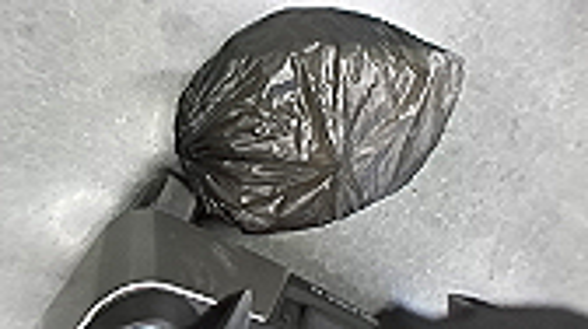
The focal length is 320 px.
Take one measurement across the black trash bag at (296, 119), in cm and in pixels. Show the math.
Physical size ≈ 34.6 cm
Edge pixels: (176, 119), (446, 119)
Size in pixels = 446 − 176 = 270 px
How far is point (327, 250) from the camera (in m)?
0.65
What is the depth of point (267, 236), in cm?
59.6
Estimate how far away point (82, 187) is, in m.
0.50
